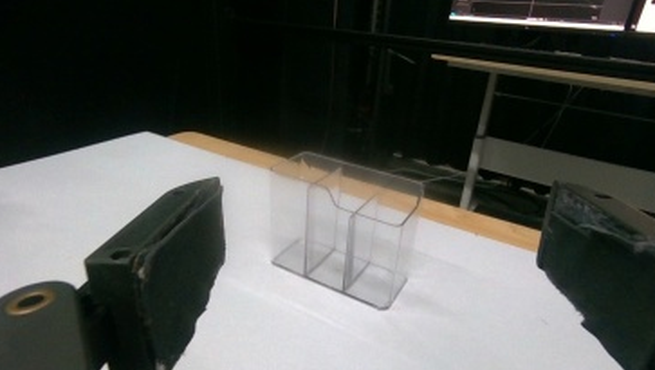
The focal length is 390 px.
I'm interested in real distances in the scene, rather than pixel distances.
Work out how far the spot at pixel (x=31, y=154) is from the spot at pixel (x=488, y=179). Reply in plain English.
The spot at pixel (x=31, y=154) and the spot at pixel (x=488, y=179) sit about 2.02 m from each other.
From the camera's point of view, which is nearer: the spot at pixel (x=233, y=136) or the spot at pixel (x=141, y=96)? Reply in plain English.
Measured from the camera, the closer of the spot at pixel (x=233, y=136) and the spot at pixel (x=141, y=96) is the spot at pixel (x=141, y=96).
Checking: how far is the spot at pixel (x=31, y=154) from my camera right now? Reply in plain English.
The depth of the spot at pixel (x=31, y=154) is 1.17 m.
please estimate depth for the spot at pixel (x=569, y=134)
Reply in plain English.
From the viewpoint of this photo, the spot at pixel (x=569, y=134) is 1.71 m away.
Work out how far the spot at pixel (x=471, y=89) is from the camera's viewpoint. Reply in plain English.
Judging by eye, the spot at pixel (x=471, y=89) is 2.01 m from the camera.
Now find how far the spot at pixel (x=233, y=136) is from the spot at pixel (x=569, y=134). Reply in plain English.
Going straight from the spot at pixel (x=569, y=134) to the spot at pixel (x=233, y=136) covers 1.50 m.
